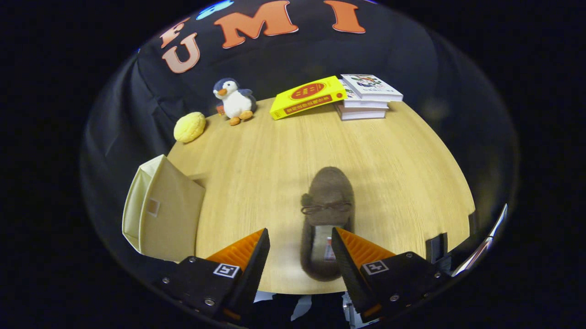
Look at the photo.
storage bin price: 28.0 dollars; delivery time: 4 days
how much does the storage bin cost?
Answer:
the storage bin costs 28.0 dollars.
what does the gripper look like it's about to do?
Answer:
pick up a shoe
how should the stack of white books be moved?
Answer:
keep it level and support it from below
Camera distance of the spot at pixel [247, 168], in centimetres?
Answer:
38.3 cm
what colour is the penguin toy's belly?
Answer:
the penguin's belly is white.
